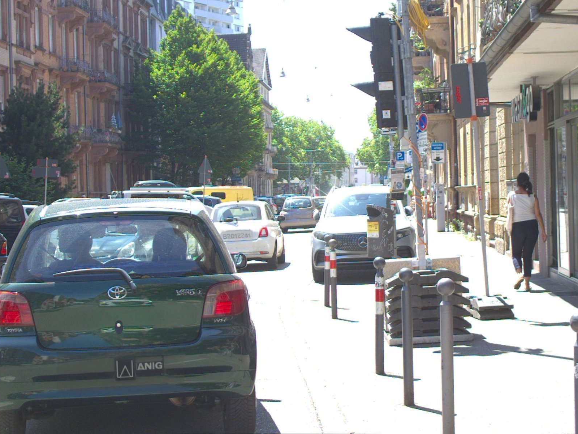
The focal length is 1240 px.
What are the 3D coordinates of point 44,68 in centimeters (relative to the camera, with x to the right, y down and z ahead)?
(-1299, -785, 6553)

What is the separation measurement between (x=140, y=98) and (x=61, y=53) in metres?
10.1

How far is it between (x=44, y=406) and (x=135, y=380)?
525 millimetres

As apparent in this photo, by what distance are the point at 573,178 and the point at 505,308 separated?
178 cm

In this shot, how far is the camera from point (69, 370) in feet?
22.1

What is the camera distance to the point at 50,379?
6.62 meters

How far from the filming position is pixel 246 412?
28.3 ft

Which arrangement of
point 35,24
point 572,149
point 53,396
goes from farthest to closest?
point 35,24
point 572,149
point 53,396

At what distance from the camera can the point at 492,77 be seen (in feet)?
56.9

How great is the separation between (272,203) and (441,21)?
13.2 meters

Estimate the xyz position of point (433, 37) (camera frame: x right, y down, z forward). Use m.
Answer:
(5.24, -6.46, 45.03)

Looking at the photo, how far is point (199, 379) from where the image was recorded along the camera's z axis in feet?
23.0

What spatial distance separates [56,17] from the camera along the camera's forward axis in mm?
67696

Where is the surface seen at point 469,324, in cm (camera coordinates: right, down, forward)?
(197, 117, 1355)

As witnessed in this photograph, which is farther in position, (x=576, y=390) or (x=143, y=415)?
(x=576, y=390)

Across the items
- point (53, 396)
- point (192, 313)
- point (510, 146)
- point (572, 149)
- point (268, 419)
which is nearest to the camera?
point (53, 396)

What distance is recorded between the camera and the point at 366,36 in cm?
1245

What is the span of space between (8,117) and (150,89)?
2811 cm

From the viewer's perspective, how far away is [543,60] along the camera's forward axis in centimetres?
1517

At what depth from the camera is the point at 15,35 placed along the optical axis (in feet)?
202

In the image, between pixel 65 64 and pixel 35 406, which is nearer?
pixel 35 406

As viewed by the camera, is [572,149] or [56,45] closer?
[572,149]

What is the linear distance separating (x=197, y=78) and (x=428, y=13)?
1417 inches
